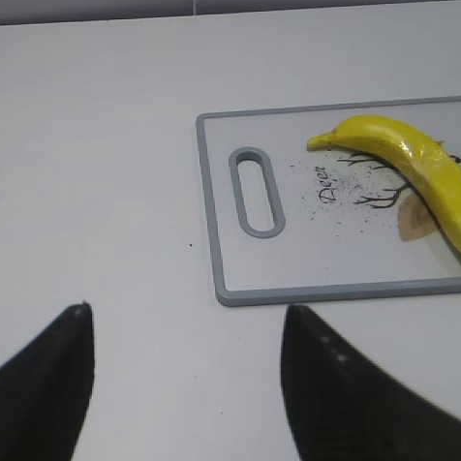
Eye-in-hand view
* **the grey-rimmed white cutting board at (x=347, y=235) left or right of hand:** right
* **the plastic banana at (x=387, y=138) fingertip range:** 376 millimeters
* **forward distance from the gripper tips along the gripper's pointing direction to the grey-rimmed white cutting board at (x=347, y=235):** 266 millimeters
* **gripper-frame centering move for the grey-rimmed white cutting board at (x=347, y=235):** right by 136 millimeters; down by 84 millimeters
